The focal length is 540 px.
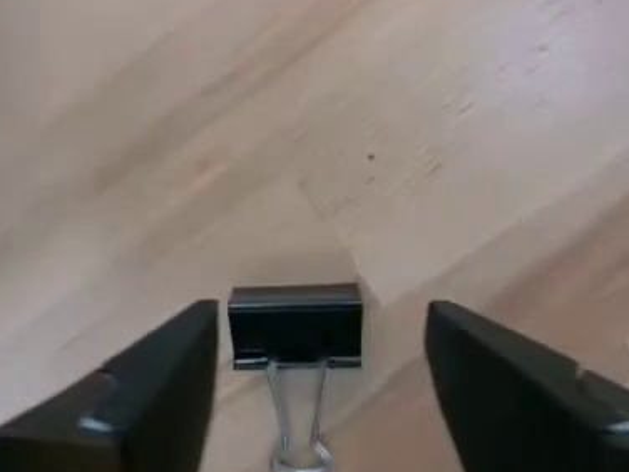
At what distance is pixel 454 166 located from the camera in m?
0.14

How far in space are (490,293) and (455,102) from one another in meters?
0.05

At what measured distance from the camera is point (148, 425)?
0.203 feet

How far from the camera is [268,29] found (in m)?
0.13

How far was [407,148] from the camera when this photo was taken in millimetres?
140

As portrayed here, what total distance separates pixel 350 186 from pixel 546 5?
65mm

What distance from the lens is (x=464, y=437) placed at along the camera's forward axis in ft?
0.30

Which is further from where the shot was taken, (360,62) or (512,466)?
(360,62)

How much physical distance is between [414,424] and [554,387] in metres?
0.09

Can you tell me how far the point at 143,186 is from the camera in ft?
0.46

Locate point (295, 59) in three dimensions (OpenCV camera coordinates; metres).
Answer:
(-0.005, -0.044, 0.135)

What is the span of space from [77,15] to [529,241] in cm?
13.0

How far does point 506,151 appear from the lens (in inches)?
5.55

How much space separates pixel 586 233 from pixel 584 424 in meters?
0.10

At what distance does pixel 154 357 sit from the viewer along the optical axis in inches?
3.01

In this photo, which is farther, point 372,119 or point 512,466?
point 372,119

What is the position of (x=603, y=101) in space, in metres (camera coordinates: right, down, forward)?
(0.072, -0.034, 0.139)

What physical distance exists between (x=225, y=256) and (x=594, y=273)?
99 millimetres

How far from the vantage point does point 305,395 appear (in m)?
0.15

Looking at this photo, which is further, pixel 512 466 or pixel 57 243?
pixel 57 243

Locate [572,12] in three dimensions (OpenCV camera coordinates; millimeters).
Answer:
(63, -55, 135)
